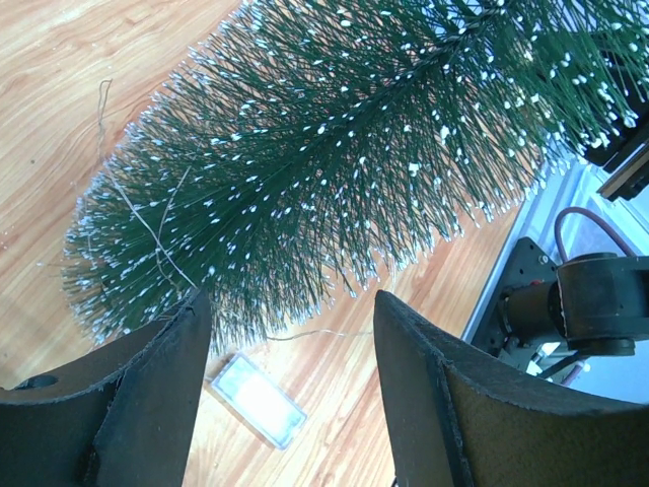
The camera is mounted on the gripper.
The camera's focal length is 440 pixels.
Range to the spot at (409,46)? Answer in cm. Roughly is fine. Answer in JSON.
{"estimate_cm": 13}

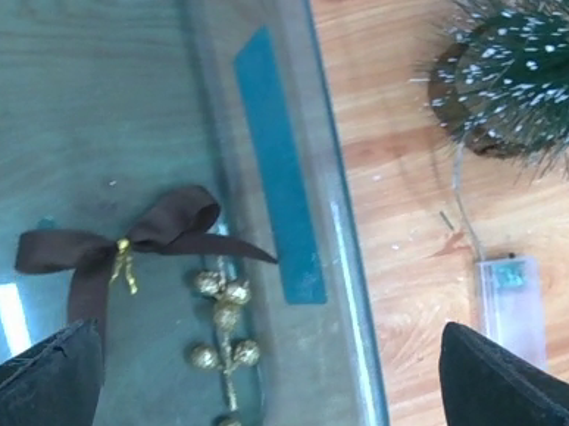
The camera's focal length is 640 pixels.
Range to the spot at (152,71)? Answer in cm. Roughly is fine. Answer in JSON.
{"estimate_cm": 33}

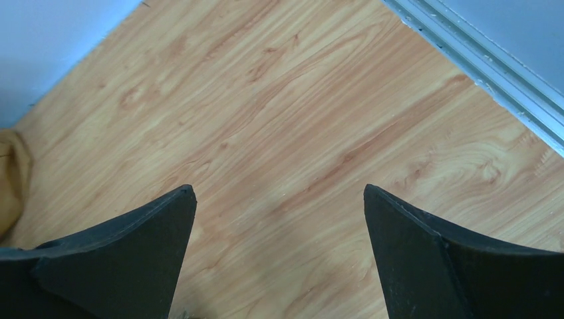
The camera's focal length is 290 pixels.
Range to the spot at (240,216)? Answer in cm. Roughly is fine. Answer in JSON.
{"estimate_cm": 34}

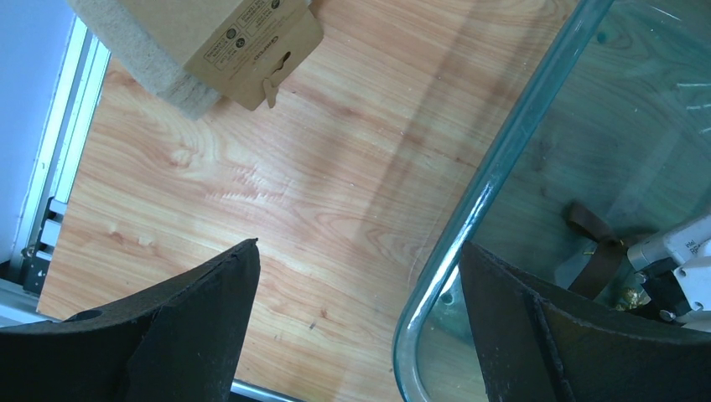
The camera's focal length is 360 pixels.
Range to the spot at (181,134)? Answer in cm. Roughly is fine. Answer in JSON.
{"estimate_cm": 27}

